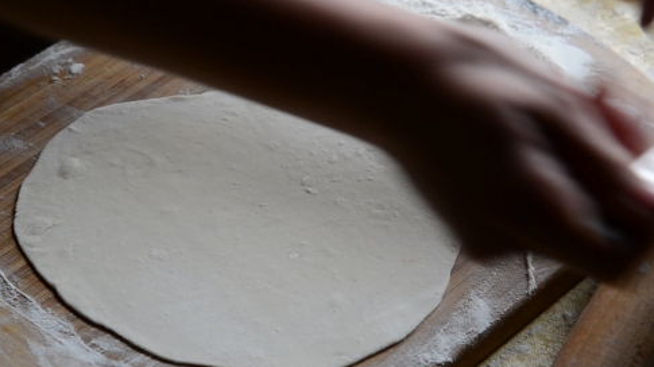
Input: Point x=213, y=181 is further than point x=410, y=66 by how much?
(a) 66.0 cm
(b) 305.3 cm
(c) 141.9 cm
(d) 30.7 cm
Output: d
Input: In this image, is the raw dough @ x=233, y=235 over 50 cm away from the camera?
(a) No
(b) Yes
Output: b
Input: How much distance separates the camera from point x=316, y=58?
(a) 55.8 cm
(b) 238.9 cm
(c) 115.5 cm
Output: a
